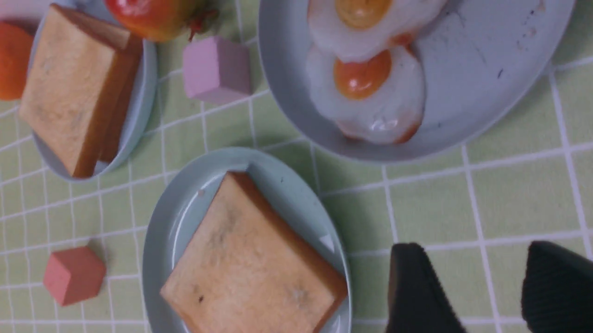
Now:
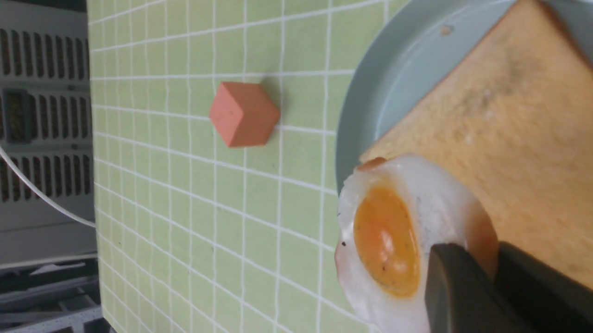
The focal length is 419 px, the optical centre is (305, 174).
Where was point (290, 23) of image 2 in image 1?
[105, 195]
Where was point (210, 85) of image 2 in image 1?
[46, 254]
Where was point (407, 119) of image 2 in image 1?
[183, 256]
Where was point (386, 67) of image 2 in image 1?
[171, 221]
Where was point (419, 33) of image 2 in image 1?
[186, 196]
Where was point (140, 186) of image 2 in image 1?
out of view
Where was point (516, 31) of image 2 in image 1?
[227, 193]
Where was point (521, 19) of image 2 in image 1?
[227, 186]
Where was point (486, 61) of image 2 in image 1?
[216, 212]
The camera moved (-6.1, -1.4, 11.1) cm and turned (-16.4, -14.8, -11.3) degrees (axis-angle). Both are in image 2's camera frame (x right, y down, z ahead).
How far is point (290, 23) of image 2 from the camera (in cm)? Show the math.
Match in image 1: (105, 195)
Lens distortion: small
With the camera's turn undone = (105, 195) rotated by (16.4, 14.8, 11.3) degrees = (232, 49)
Shift in x = 232 − 290 = -58 px
Pixels from centre = 232 − 305 = -73 px
Depth = (focal length × move right − pixels from centre × move ahead) ÷ shift = (419 × (-6.1) − (-73) × 11.1) ÷ (-58) = (-2555.9 − (-810.3)) ÷ (-58) = -1745.6 ÷ (-58) = 30.1 cm
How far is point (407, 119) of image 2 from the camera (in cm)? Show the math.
Match in image 1: (183, 256)
Lens distortion: small
With the camera's turn undone = (183, 256) rotated by (16.4, 14.8, 11.3) degrees = (294, 120)
Shift in x = 294 − 407 = -113 px
Pixels from centre = 294 − 305 = -11 px
Depth = (focal length × move right − pixels from centre × move ahead) ÷ shift = (419 × (-6.1) − (-11) × 11.1) ÷ (-113) = (-2555.9 − (-122.1)) ÷ (-113) = -2433.8 ÷ (-113) = 21.5 cm
